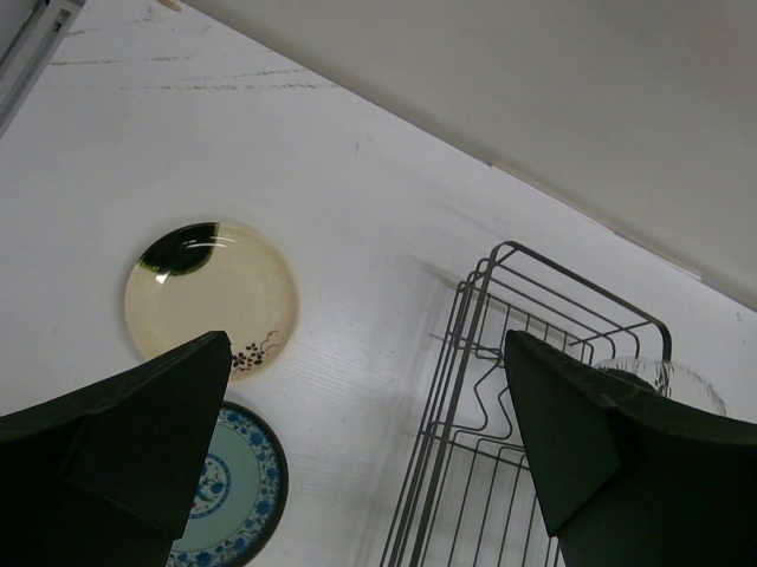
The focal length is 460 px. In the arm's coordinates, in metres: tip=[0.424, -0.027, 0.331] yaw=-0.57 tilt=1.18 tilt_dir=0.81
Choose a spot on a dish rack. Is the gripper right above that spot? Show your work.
Dish rack: at (466, 510)
Where the gripper would land: (238, 385)
Gap right in the image ≈ 0.245 m
Gap up in the image ≈ -0.129 m
Image right, in the arm's axes = (cos(yaw), sin(yaw)) = (cos(-0.57), sin(-0.57)) = (0.842, -0.540)
Image up, in the arm's axes = (-sin(yaw), cos(yaw)) = (0.540, 0.842)
Move = gap right × image right + gap up × image up = 0.245 × (0.842, -0.540) + (-0.129) × (0.540, 0.842) = (0.137, -0.241) m
Goal = tip + move = (0.424, -0.027) + (0.137, -0.241) = (0.561, -0.268) m
Length of the move = √(0.137² + (-0.241)²) = 0.277 m
Lined up (within 0.02 m)? 0.277 ≥ 0.02, so no
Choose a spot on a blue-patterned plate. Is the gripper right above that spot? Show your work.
Blue-patterned plate: at (240, 496)
Where the gripper would land: (238, 385)
Gap right in the image ≈ 0.008 m
Gap up in the image ≈ -0.096 m
Image right, in the arm's axes = (cos(yaw), sin(yaw)) = (cos(-0.57), sin(-0.57)) = (0.842, -0.540)
Image up, in the arm's axes = (-sin(yaw), cos(yaw)) = (0.540, 0.842)
Move = gap right × image right + gap up × image up = 0.008 × (0.842, -0.540) + (-0.096) × (0.540, 0.842) = (-0.045, -0.085) m
Goal = tip + move = (0.424, -0.027) + (-0.045, -0.085) = (0.379, -0.112) m
Length of the move = √((-0.045)² + (-0.085)²) = 0.096 m
Lined up (within 0.02 m)? 0.096 ≥ 0.02, so no
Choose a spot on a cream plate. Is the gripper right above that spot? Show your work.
Cream plate: at (211, 277)
Where the gripper would land: (238, 385)
Gap right in the image ≈ -0.033 m
Gap up in the image ≈ 0.099 m
Image right, in the arm's axes = (cos(yaw), sin(yaw)) = (cos(-0.57), sin(-0.57)) = (0.842, -0.540)
Image up, in the arm's axes = (-sin(yaw), cos(yaw)) = (0.540, 0.842)
Move = gap right × image right + gap up × image up = -0.033 × (0.842, -0.540) + 0.099 × (0.540, 0.842) = (0.026, 0.101) m
Goal = tip + move = (0.424, -0.027) + (0.026, 0.101) = (0.450, 0.074) m
Length of the move = √(0.026² + 0.101²) = 0.104 m
Lined up (within 0.02 m)? 0.104 ≥ 0.02, so no
